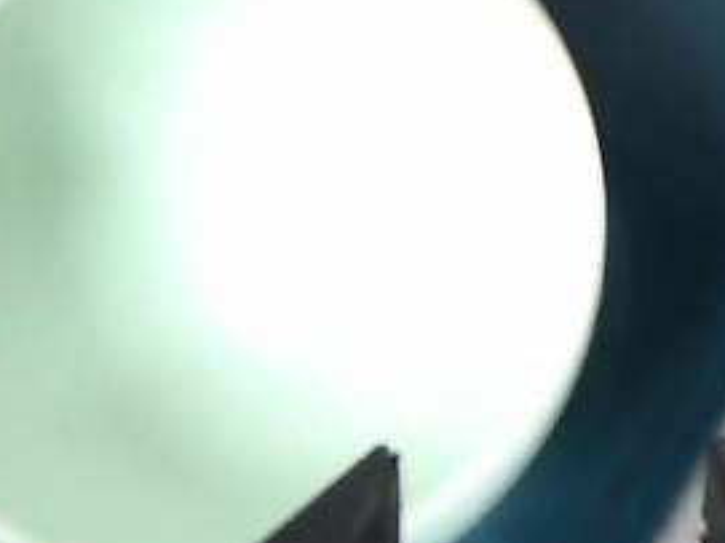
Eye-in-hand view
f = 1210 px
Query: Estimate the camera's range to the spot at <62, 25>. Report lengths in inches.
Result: 9.4
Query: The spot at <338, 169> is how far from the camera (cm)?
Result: 26.3
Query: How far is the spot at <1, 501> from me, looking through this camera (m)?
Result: 0.227
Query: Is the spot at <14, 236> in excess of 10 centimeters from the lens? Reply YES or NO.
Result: YES
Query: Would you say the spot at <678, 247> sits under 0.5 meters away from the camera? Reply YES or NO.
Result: YES
